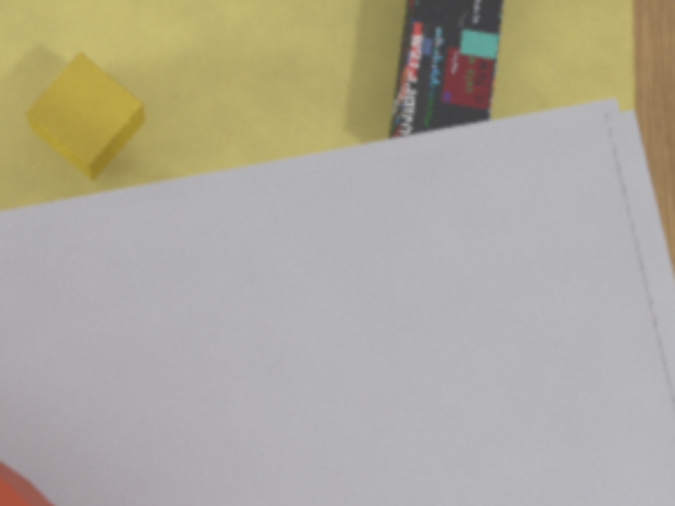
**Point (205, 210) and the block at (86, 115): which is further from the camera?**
the block at (86, 115)

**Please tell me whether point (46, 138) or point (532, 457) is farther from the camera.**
point (46, 138)

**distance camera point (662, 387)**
34.6 centimetres

